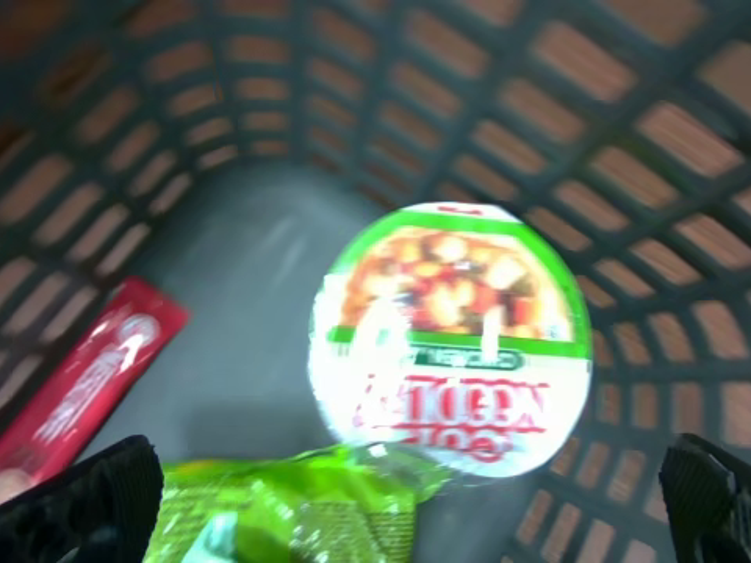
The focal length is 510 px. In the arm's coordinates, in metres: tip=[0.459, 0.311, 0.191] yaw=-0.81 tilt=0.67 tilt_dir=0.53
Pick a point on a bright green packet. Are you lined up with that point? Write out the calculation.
Bright green packet: at (316, 507)
Spot straight below the gripper: (373, 431)
Offset right in the picture ≈ -0.016 m
Offset up in the picture ≈ -0.039 m
Picture right, in the arm's axes = (cos(yaw), sin(yaw)) = (cos(-0.81), sin(-0.81)) = (0.689, -0.724)
Picture up, in the arm's axes = (-sin(yaw), cos(yaw)) = (0.724, 0.689)
Move = offset right × picture right + offset up × picture up = -0.016 × (0.689, -0.724) + (-0.039) × (0.724, 0.689) = (-0.039, -0.015) m
Goal = tip + move = (0.459, 0.311) + (-0.039, -0.015) = (0.420, 0.296) m
Length of the move = √((-0.039)² + (-0.015)²) = 0.042 m
Lined up (within 0.02 m)? 0.042 ≥ 0.02, so no
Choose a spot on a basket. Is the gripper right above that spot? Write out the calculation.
Basket: at (171, 141)
Spot straight below the gripper: (373, 431)
Offset right in the picture ≈ -0.083 m
Offset up in the picture ≈ 0.113 m
Picture right, in the arm's axes = (cos(yaw), sin(yaw)) = (cos(-0.81), sin(-0.81)) = (0.689, -0.724)
Picture up, in the arm's axes = (-sin(yaw), cos(yaw)) = (0.724, 0.689)
Move = offset right × picture right + offset up × picture up = -0.083 × (0.689, -0.724) + 0.113 × (0.724, 0.689) = (0.025, 0.138) m
Goal = tip + move = (0.459, 0.311) + (0.025, 0.138) = (0.484, 0.449) m
Length of the move = √(0.025² + 0.138²) = 0.140 m
Lined up (within 0.02 m)? 0.140 ≥ 0.02, so no
